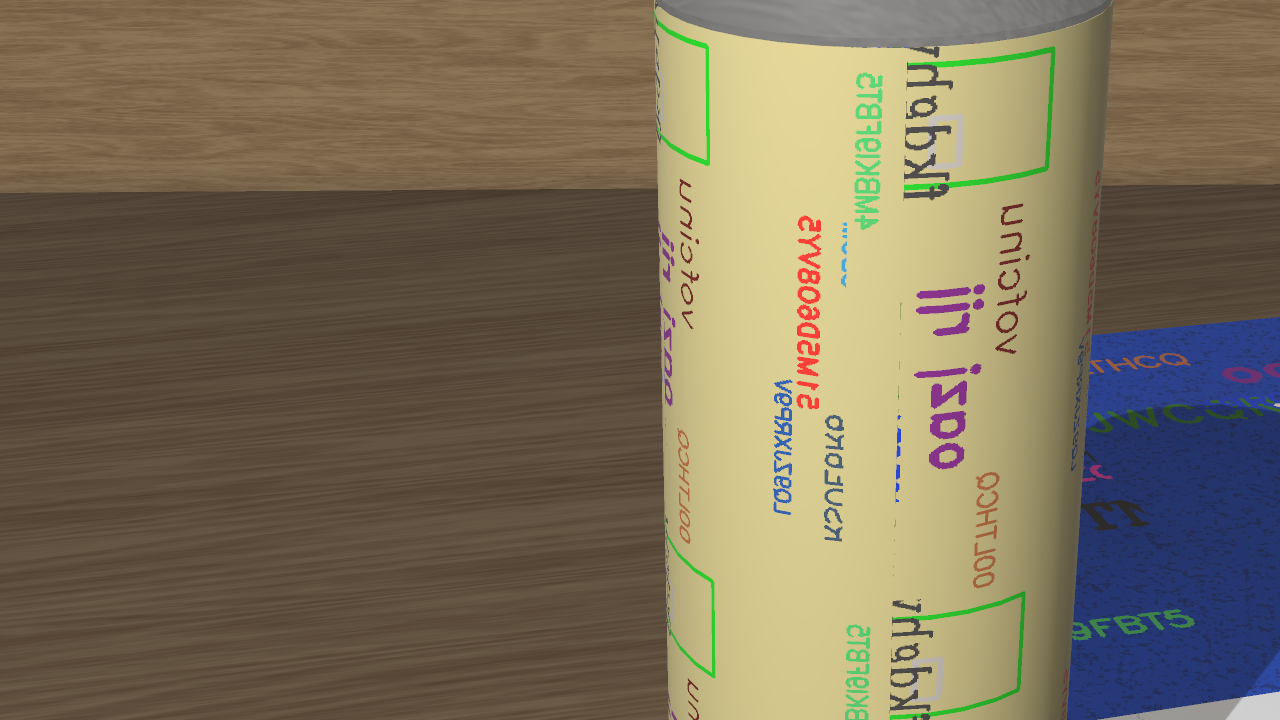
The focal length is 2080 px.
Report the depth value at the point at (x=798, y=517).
0.24 metres
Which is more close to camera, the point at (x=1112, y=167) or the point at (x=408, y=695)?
the point at (x=408, y=695)
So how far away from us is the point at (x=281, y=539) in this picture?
1.92 metres
